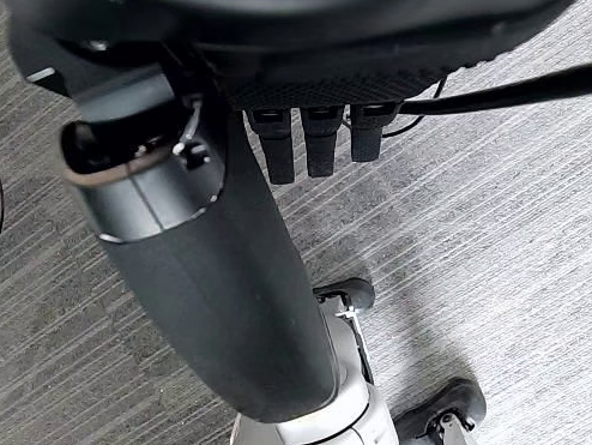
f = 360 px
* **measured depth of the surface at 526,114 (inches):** 21.9
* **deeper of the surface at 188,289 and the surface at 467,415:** surface at 467,415
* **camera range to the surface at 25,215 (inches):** 25.5
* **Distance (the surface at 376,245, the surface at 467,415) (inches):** 11.2
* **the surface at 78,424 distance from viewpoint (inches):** 25.6
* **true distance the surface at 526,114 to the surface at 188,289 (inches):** 24.8
